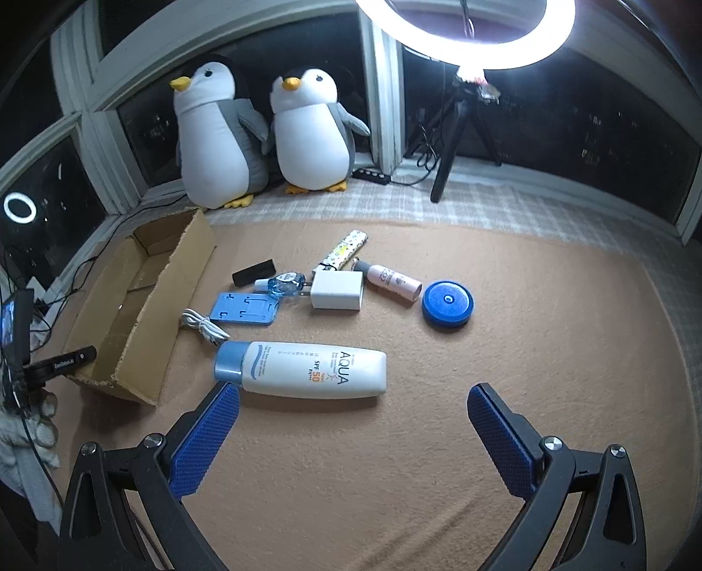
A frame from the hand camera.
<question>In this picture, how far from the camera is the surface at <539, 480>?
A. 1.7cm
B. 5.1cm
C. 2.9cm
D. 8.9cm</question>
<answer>B. 5.1cm</answer>
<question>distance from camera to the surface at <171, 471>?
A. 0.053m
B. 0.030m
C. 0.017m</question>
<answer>A. 0.053m</answer>
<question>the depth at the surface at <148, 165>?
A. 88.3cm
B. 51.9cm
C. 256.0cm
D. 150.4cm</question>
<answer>B. 51.9cm</answer>
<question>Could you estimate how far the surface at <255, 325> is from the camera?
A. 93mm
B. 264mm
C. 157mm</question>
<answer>B. 264mm</answer>
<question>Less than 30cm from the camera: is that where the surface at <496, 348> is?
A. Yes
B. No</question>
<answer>A. Yes</answer>
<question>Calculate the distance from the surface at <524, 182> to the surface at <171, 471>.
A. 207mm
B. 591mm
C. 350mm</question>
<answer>B. 591mm</answer>
